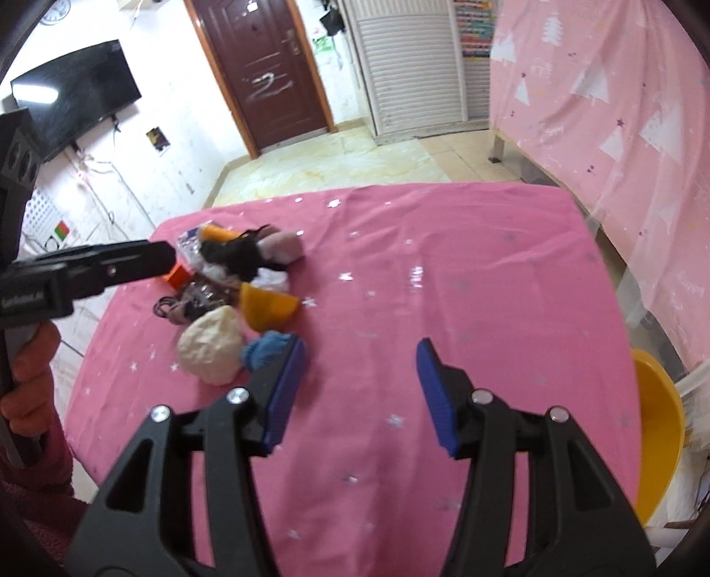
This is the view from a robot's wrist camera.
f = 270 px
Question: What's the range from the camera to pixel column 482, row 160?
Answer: It's roughly 63.1 in from the lens.

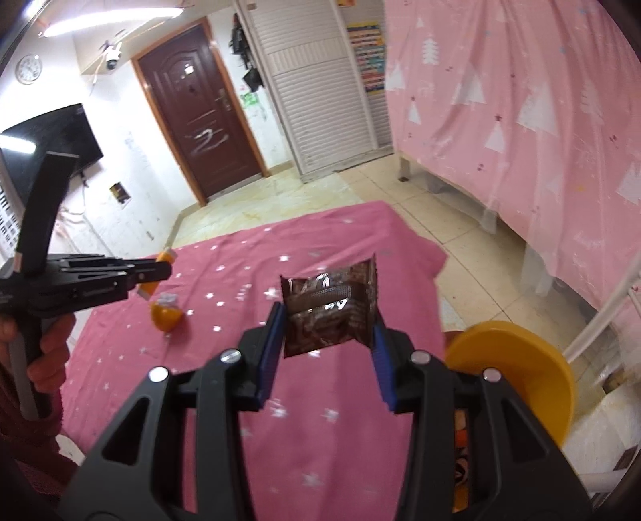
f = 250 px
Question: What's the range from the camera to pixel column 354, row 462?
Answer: It's roughly 4.5 in from the lens.

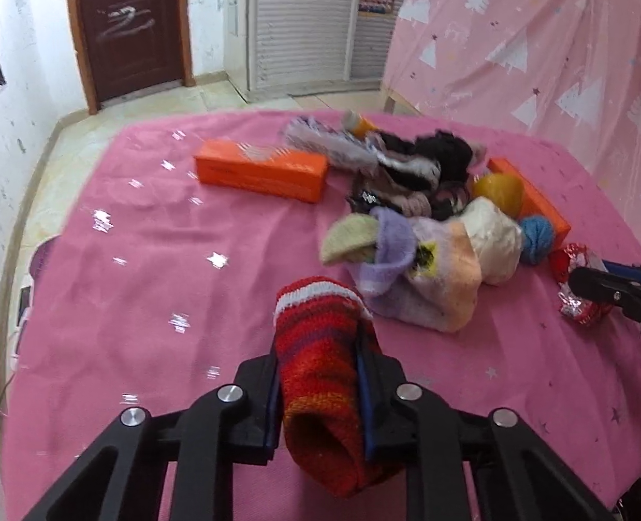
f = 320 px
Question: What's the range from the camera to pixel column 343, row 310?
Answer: It's roughly 4.0 in from the lens.

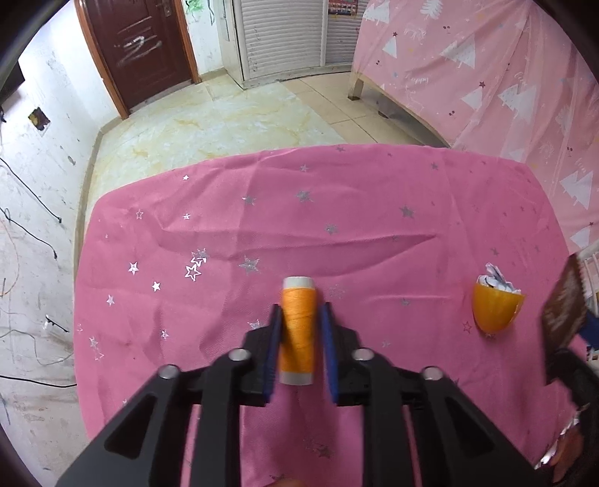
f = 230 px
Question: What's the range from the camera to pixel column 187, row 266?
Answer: It's roughly 5.4 in from the lens.

